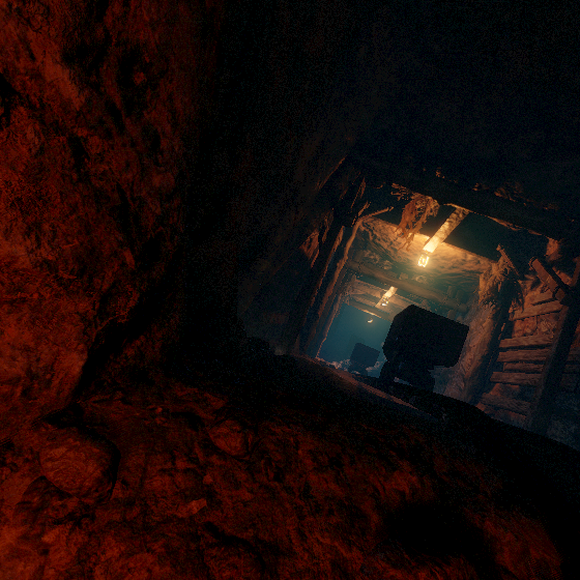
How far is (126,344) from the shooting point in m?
1.36

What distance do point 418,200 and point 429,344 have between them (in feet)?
11.7

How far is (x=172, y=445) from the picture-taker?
1160 mm

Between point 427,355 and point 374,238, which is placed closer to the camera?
point 427,355

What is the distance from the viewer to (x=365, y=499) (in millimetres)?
1142

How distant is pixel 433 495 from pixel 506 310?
319 inches

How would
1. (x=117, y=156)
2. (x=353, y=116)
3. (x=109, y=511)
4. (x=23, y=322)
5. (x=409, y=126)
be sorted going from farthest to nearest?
(x=409, y=126) > (x=353, y=116) > (x=117, y=156) > (x=23, y=322) > (x=109, y=511)

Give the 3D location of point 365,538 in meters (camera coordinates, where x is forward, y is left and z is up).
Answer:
(1.03, -0.24, -0.80)

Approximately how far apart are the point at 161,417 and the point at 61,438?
0.99 feet

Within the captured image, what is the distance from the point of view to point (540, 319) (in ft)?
22.0

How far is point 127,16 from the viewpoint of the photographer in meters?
1.21

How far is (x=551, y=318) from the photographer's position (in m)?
6.39

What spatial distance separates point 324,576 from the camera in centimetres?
95

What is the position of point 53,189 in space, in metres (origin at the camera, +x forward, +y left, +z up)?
(1.13, 0.76, 0.32)

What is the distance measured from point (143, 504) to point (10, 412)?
1.75 ft

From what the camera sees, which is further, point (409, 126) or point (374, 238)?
point (374, 238)

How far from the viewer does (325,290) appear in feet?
27.5

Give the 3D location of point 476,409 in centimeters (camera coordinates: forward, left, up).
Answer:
(227, -134, -85)

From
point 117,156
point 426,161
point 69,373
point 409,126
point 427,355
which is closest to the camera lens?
point 69,373

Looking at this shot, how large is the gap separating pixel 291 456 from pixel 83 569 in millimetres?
682

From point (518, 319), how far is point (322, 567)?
26.5 ft

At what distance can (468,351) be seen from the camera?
9.75 meters

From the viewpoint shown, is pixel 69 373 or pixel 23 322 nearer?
pixel 23 322
